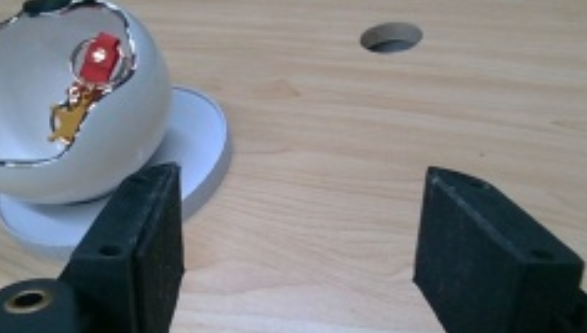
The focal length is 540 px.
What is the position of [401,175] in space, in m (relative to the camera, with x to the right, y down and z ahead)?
(0.065, 0.006, 0.333)

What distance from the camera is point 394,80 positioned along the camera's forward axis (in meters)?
0.406

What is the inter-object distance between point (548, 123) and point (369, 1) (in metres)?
0.223

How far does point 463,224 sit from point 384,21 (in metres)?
0.413

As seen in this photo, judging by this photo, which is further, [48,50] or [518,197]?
[48,50]

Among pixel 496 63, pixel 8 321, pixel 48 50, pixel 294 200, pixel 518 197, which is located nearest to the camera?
pixel 8 321

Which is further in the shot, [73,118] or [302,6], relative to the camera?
[302,6]

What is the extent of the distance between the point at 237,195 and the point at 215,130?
0.057 metres

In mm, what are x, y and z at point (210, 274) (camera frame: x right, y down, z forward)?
(-47, 60, 297)

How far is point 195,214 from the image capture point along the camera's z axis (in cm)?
33.5

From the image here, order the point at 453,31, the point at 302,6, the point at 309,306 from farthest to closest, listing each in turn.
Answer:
the point at 302,6
the point at 453,31
the point at 309,306

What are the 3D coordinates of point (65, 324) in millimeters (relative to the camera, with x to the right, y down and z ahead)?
(-26, 18, 60)

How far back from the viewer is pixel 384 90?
400mm

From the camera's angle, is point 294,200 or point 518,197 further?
point 294,200

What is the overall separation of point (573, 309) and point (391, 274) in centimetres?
20.8

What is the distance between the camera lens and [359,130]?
37.0 centimetres

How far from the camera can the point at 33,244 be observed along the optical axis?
0.320m

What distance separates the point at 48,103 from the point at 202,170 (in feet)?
0.404

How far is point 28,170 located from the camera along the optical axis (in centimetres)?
28.3

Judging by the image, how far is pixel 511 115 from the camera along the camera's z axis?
35.7cm

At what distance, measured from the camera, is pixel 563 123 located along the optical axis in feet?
1.130

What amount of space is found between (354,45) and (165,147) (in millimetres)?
183

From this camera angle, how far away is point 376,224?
306 millimetres
